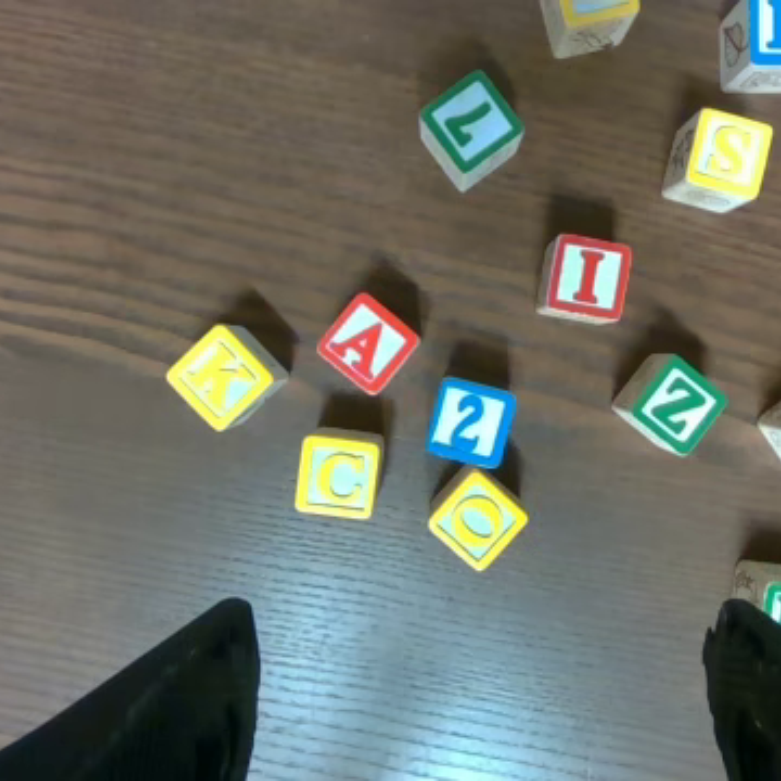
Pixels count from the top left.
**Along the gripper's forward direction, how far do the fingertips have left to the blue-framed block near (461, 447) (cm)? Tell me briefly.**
Roughly 16.5 cm.

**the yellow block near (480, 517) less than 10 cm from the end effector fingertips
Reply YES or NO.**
NO

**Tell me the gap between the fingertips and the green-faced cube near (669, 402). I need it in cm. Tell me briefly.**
Close to 20.0 cm.

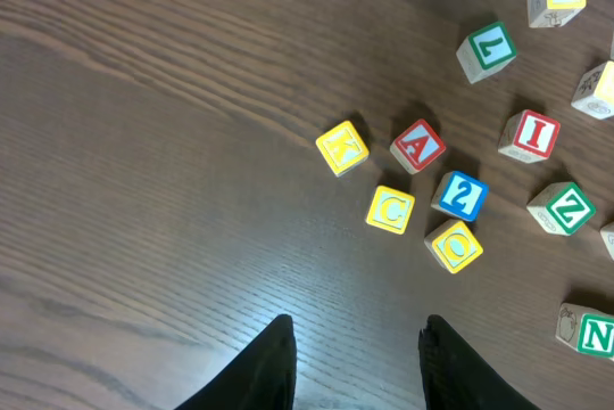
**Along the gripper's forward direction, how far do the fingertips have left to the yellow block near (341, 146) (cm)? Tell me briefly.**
Roughly 19.4 cm.

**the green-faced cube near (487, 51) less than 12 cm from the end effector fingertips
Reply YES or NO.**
NO

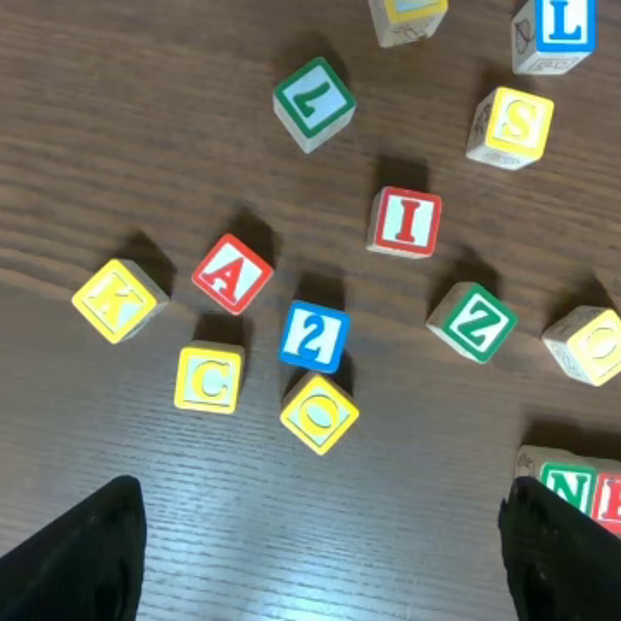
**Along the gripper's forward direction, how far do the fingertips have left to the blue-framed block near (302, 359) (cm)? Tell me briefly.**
Roughly 16.5 cm.

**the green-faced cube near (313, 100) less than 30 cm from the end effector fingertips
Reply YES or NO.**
YES

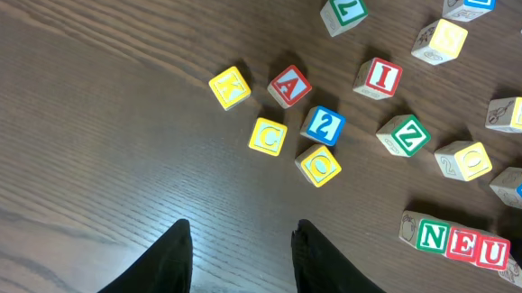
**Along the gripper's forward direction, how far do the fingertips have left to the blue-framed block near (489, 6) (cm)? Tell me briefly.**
Roughly 23.4 cm.

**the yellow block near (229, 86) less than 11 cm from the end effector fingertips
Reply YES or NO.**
NO

